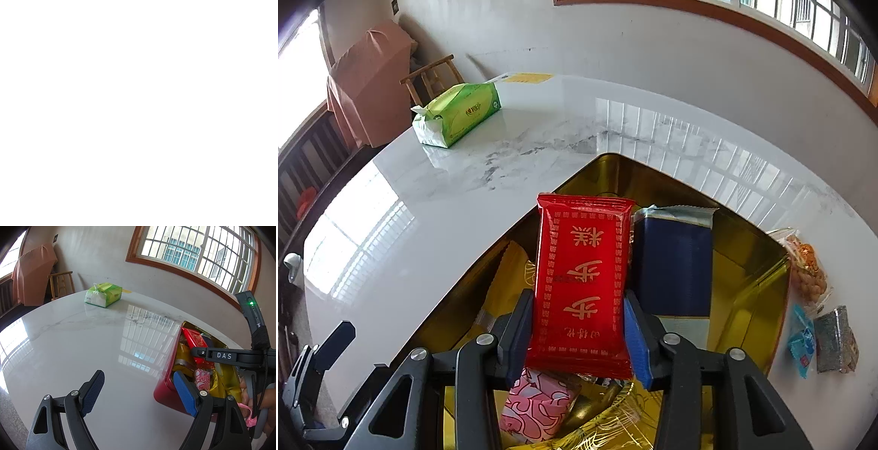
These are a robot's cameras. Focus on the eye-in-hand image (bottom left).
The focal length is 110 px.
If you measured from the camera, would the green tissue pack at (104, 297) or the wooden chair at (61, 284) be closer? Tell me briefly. The green tissue pack is closer to the camera.
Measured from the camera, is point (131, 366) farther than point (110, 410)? Yes
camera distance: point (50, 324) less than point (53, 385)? No
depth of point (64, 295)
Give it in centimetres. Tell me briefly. Its depth is about 117.0 centimetres.
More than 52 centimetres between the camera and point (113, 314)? No
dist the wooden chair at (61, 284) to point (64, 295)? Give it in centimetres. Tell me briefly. That's roughly 18.0 centimetres.
